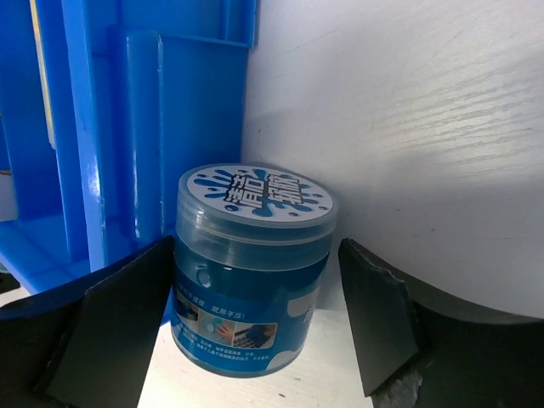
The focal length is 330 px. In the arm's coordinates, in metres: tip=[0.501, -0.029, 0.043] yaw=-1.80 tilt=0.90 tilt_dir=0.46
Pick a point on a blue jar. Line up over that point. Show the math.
Blue jar: pixel (251, 272)
Spot straight below the gripper: (258, 246)
Gap right in the picture ~ 0.024 m (measured parallel to the ground, though from here the point appears left of the landing spot)
Gap up in the picture ~ 0.004 m
Picture right, in the arm's axes = (cos(yaw), sin(yaw)) = (cos(-1.80), sin(-1.80)) = (-0.227, -0.974)
Picture up, in the arm's axes = (-sin(yaw), cos(yaw)) = (0.974, -0.227)
Move = gap right * picture right + gap up * picture up = 0.024 * (-0.227, -0.974) + 0.004 * (0.974, -0.227) = (-0.002, -0.024) m
New position = tip + move = (0.501, -0.029) + (-0.002, -0.024) = (0.499, -0.053) m
Length of the move = sqrt((-0.002)**2 + (-0.024)**2) = 0.024 m
Lined up to begin with (within 0.02 m)? 0.024 >= 0.02, so no
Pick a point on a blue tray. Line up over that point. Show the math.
Blue tray: pixel (128, 127)
Spot straight below the gripper: (258, 246)
Gap right in the picture ~ -0.018 m
Gap up in the picture ~ 0.051 m
Picture right, in the arm's axes = (cos(yaw), sin(yaw)) = (cos(-1.80), sin(-1.80)) = (-0.227, -0.974)
Picture up, in the arm's axes = (-sin(yaw), cos(yaw)) = (0.974, -0.227)
Move = gap right * picture right + gap up * picture up = -0.018 * (-0.227, -0.974) + 0.051 * (0.974, -0.227) = (0.054, 0.006) m
New position = tip + move = (0.501, -0.029) + (0.054, 0.006) = (0.555, -0.023) m
Length of the move = sqrt(0.054**2 + 0.006**2) = 0.054 m
Lined up to begin with (within 0.02 m)? 0.054 >= 0.02, so no
